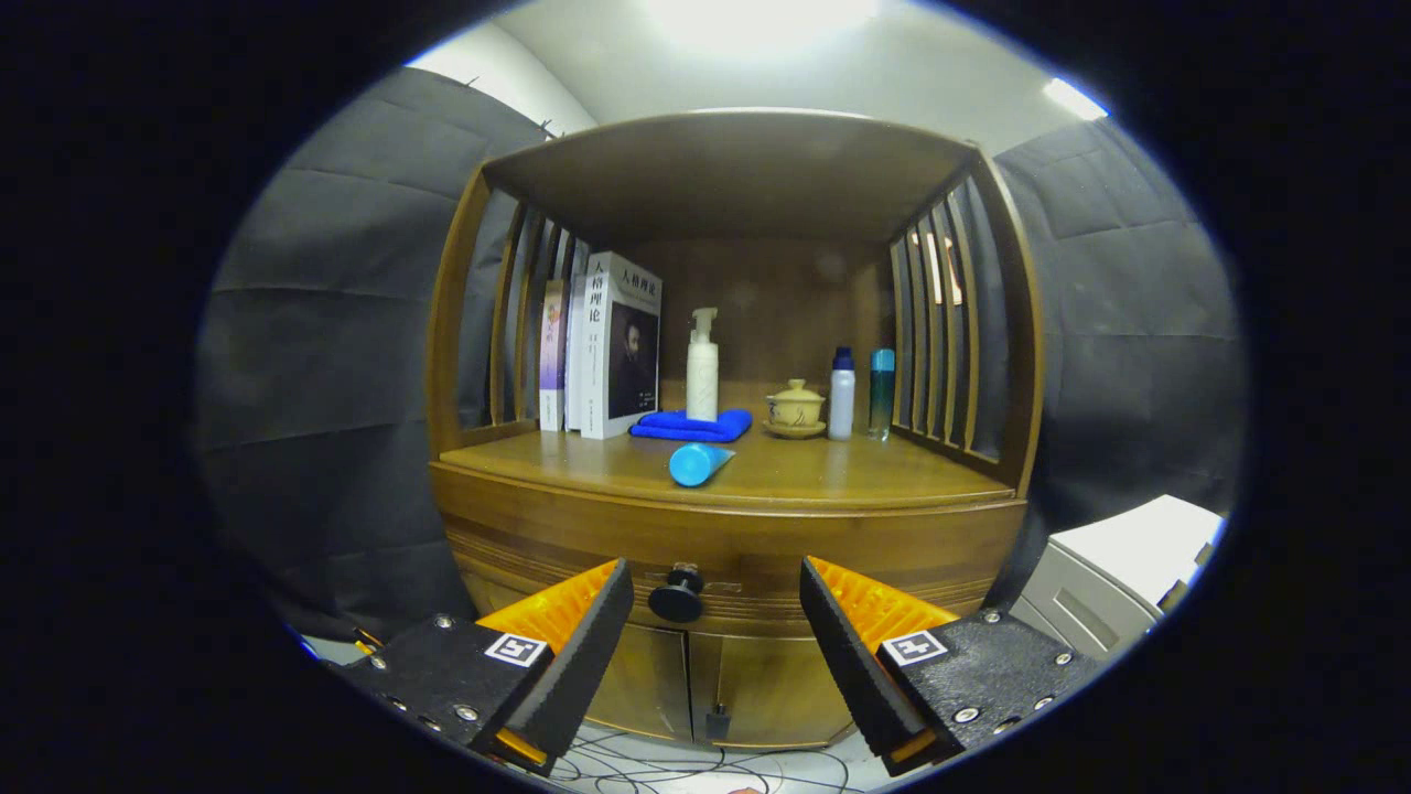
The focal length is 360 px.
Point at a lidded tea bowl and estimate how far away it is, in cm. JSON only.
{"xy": [795, 408], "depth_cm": 45.7}
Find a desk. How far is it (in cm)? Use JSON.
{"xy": [882, 469], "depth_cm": 30.9}
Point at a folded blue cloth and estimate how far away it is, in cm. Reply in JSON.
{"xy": [692, 425], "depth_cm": 44.9}
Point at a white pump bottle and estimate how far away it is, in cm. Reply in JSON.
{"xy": [702, 364], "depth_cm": 49.1}
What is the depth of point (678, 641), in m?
0.250
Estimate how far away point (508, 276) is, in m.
0.366
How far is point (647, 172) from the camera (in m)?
0.333
